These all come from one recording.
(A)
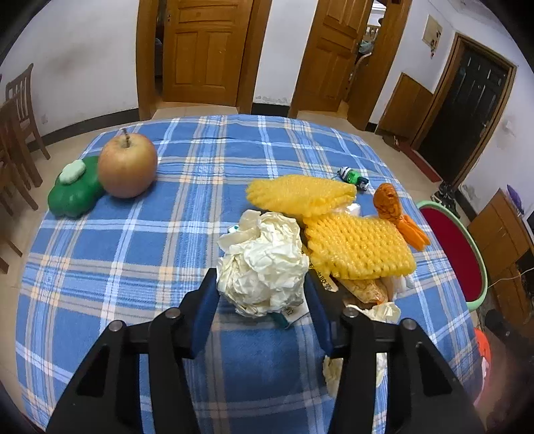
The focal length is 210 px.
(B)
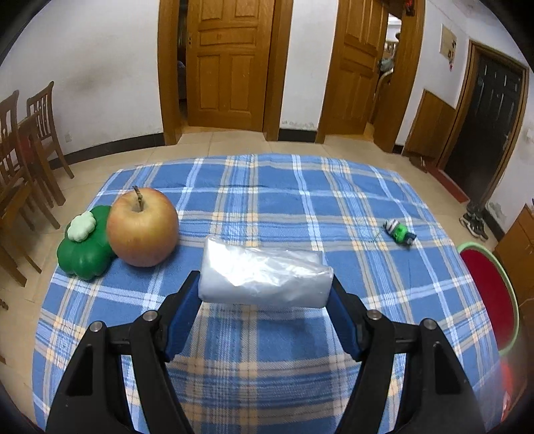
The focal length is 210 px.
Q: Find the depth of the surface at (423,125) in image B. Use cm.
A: approx. 163.5 cm
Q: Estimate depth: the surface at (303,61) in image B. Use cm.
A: approx. 120.9 cm
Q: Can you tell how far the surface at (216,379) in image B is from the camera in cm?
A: approx. 10.8 cm
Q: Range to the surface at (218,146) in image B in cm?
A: approx. 157.4 cm
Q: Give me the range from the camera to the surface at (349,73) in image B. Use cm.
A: approx. 152.3 cm
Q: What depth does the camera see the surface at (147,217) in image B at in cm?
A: approx. 14.2 cm
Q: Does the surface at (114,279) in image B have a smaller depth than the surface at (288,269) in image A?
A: no
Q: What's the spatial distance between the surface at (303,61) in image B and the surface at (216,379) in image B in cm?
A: approx. 176.6 cm
